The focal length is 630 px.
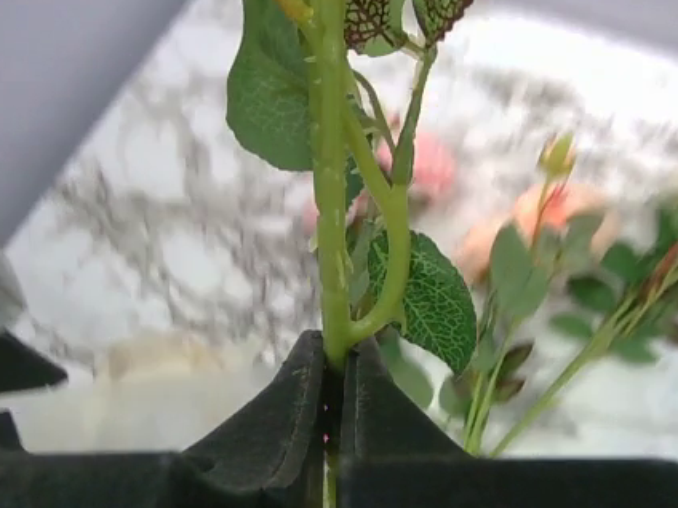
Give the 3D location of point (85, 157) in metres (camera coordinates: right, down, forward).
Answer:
(-0.261, -0.099, 0.657)

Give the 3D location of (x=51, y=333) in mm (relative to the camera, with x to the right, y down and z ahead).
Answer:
(-264, 73, 586)

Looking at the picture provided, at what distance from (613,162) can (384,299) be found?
434mm

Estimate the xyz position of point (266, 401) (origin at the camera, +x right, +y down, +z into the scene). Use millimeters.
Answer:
(-11, 23, 99)

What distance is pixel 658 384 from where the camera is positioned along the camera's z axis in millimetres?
435

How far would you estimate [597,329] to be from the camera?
45.1cm

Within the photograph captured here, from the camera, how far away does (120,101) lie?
67.4cm

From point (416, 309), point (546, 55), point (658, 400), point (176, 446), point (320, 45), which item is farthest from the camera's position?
point (546, 55)

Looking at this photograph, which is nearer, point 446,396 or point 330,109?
point 330,109

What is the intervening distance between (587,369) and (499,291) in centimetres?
9.1

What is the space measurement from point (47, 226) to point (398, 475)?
26.44 inches

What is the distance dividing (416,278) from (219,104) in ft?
1.748

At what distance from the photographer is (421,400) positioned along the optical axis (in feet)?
1.553

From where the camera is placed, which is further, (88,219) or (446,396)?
(88,219)

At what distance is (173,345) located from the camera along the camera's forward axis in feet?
1.791

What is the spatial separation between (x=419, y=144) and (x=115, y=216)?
0.305 m

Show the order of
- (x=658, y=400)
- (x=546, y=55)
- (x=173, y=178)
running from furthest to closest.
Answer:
(x=173, y=178)
(x=546, y=55)
(x=658, y=400)

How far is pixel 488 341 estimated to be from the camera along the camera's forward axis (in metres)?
0.442

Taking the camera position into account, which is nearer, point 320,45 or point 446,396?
point 320,45

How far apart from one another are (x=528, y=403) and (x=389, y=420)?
39.7cm

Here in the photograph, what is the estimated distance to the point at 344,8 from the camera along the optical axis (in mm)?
116

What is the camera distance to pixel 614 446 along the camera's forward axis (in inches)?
16.83

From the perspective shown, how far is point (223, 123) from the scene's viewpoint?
0.625 metres
